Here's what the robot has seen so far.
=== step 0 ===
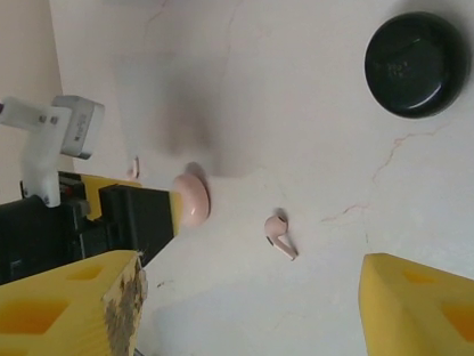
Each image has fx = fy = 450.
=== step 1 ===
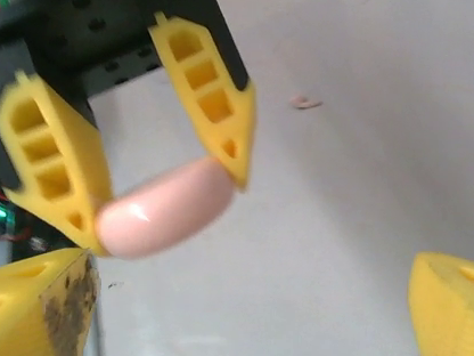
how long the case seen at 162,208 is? 4.6 centimeters.
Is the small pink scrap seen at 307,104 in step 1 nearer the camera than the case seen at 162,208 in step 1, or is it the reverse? The case.
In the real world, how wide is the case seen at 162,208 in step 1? 2.0 centimeters.
